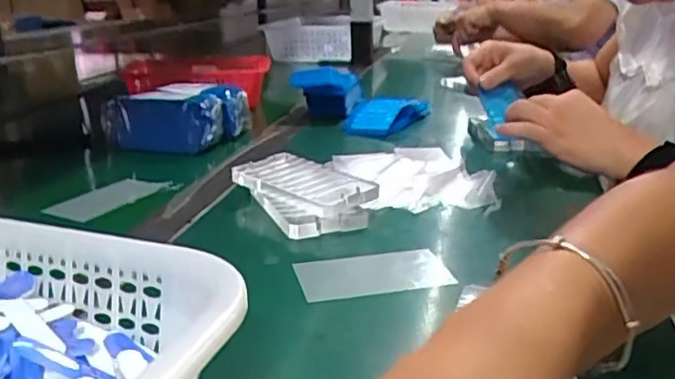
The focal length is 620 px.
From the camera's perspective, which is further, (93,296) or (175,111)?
(175,111)

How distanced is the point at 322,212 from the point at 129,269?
0.780 ft

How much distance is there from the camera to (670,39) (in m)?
0.67

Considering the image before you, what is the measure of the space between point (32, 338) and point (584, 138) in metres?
0.52

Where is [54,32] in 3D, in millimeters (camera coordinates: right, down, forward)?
(-1179, -653, 2580)

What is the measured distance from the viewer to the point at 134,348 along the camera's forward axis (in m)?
0.27

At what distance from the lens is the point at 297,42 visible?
132.5 centimetres

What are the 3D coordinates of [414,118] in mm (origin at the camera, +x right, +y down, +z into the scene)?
(105, -97, 839)

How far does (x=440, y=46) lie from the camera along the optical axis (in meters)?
1.41

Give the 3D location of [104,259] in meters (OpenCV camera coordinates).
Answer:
(-0.106, 0.032, 0.280)

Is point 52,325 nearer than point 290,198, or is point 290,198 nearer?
point 52,325

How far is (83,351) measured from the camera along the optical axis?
0.860ft

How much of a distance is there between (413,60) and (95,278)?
56.83 inches

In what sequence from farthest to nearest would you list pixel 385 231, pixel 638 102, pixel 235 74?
pixel 235 74
pixel 638 102
pixel 385 231

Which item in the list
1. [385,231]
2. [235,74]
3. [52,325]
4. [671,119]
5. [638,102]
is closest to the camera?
[52,325]

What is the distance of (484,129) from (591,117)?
196 mm

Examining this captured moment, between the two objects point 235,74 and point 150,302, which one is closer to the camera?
point 150,302

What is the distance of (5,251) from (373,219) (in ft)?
0.96

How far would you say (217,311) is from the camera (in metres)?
0.23

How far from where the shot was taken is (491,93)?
30.79 inches

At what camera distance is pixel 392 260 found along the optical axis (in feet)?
1.49

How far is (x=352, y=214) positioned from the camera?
50.3cm

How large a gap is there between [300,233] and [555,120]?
0.30 meters
